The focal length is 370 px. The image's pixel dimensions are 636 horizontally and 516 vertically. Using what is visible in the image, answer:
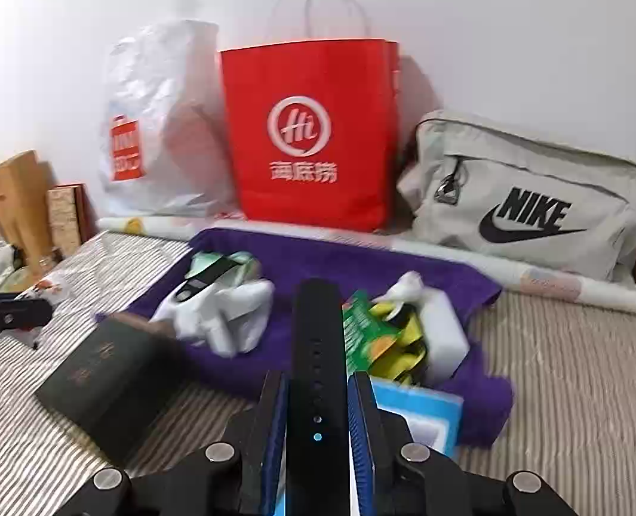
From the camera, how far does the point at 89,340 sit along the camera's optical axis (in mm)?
275

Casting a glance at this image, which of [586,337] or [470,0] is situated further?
[470,0]

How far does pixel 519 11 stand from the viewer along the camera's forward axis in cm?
39.0

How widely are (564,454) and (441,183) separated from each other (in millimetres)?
343

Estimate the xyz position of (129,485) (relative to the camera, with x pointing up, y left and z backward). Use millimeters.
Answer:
(-49, 42, -62)

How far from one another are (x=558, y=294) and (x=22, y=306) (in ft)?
1.713

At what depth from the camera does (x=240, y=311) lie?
35.7 centimetres

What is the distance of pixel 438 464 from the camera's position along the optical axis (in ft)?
0.231

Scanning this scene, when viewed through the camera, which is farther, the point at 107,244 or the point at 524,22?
the point at 107,244

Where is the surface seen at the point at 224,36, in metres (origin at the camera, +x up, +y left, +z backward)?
(0.389, 0.160, -0.541)

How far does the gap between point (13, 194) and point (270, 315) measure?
933mm

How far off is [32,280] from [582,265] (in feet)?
4.145

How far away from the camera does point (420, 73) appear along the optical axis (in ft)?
1.621

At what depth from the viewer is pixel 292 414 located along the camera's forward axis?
11.2 cm

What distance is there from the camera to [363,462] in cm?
7.9

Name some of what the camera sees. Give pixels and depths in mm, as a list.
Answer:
- black watch strap (316,420): 112 mm
- blue box (421,413): 214 mm

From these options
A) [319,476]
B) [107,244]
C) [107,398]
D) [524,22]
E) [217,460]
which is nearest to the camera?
[217,460]

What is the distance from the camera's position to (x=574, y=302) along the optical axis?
37.7 cm
